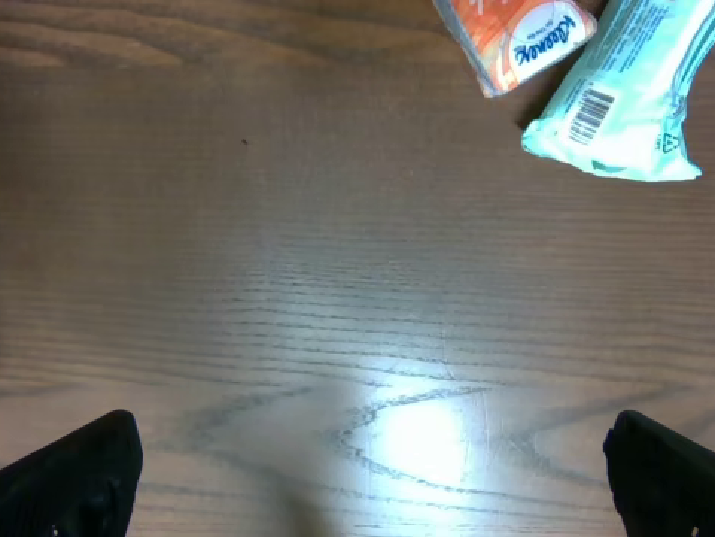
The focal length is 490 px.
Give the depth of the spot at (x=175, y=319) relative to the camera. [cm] roughly 28.4 cm
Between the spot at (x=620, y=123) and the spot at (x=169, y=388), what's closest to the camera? the spot at (x=620, y=123)
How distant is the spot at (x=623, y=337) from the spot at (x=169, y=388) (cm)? roughly 27.1 cm
